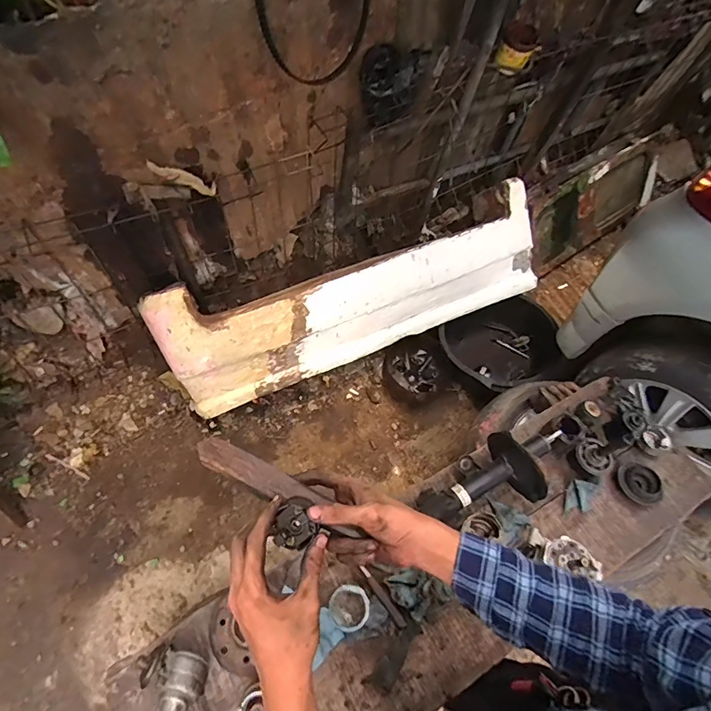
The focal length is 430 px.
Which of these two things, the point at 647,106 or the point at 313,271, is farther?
the point at 647,106

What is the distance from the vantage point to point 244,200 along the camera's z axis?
1.224m

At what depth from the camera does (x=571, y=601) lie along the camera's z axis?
1.304ft

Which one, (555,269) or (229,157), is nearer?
(229,157)

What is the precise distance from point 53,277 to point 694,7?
243.4 cm

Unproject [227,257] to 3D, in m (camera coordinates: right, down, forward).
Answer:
(-0.408, -0.312, 1.371)

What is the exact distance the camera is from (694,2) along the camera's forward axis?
1.633 m

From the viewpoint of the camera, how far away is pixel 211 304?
4.886 ft

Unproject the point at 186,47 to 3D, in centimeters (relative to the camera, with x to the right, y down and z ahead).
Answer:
(-31.6, -57.7, 80.4)

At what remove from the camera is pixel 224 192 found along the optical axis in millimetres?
1167

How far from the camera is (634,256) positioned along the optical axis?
48.42 inches

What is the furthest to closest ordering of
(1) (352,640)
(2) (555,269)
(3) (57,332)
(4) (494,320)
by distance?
1. (2) (555,269)
2. (4) (494,320)
3. (3) (57,332)
4. (1) (352,640)

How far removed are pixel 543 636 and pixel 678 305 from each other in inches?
43.36

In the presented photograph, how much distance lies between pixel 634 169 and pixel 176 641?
2.564 metres

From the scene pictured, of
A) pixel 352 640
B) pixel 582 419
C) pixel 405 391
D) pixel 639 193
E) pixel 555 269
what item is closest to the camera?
pixel 352 640

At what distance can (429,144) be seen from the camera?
1.527 metres

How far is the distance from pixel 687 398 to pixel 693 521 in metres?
0.467

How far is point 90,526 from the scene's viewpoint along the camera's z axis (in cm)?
126.6

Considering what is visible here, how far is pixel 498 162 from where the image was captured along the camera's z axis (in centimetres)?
179.5

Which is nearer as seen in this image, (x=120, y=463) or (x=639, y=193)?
(x=120, y=463)

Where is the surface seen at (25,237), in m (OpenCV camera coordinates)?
(-0.753, -0.270, 0.982)

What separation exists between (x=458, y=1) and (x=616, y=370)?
3.685 feet

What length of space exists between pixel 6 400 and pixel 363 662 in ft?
3.790
